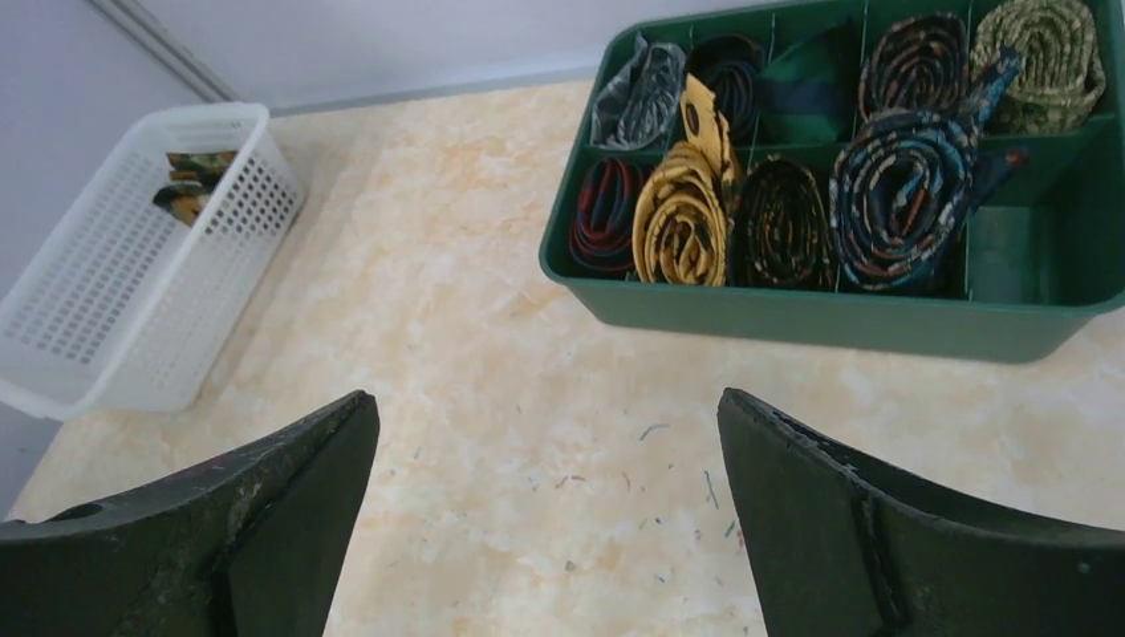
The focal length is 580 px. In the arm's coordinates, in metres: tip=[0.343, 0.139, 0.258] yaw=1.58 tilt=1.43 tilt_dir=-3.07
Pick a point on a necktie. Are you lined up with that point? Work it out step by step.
Necktie: at (916, 69)
Going straight down, the gripper lands at: (704, 554)
Offset right in the image ≈ 0.179 m
Offset up in the image ≈ 0.261 m
Image right, in the arm's axes = (cos(yaw), sin(yaw)) = (cos(1.58), sin(1.58)) = (-0.009, 1.000)
Image up, in the arm's axes = (-sin(yaw), cos(yaw)) = (-1.000, -0.009)
Move = offset right × image right + offset up × image up = 0.179 × (-0.009, 1.000) + 0.261 × (-1.000, -0.009) = (-0.263, 0.177) m
Target = tip + move = (0.343, 0.139) + (-0.263, 0.177) = (0.080, 0.316) m
Length of the move = √((-0.263)² + 0.177²) = 0.317 m
Lined up (within 0.02 m)? 0.317 ≥ 0.02, so no
